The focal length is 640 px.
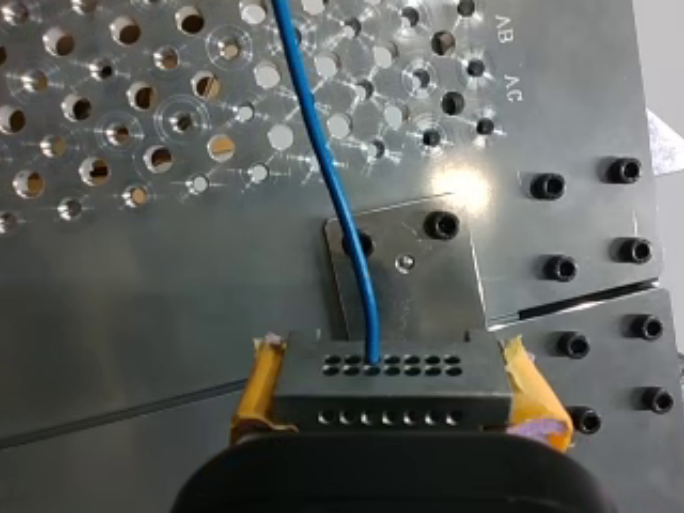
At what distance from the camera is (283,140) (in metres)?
0.216

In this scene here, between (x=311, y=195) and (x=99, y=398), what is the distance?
0.097 metres

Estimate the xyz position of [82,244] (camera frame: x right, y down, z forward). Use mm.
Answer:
(-83, -4, 212)

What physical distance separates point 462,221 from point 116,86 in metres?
0.120

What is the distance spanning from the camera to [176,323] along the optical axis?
0.218 m

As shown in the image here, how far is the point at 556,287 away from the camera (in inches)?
9.22

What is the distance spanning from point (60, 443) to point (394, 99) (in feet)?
0.523

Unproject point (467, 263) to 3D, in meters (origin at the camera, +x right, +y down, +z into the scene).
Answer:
(0.044, 0.003, 0.223)

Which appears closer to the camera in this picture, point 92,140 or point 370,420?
point 370,420

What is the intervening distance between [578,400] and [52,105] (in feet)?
0.684

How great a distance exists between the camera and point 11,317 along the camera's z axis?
0.695 feet

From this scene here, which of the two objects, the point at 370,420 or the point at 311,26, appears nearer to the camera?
the point at 370,420

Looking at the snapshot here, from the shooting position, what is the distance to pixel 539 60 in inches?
8.82

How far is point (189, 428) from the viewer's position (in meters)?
0.222

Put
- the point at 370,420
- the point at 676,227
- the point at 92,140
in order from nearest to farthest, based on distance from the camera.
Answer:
the point at 370,420
the point at 92,140
the point at 676,227

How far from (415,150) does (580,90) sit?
0.064m

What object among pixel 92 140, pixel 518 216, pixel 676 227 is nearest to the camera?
pixel 92 140

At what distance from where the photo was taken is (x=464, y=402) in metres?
0.107

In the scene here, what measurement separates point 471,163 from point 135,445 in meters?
0.150

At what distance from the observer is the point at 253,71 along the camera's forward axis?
213 mm

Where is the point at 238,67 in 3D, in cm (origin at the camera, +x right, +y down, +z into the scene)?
(-3.3, -6.1, 21.2)

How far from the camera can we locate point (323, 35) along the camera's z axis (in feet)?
0.702
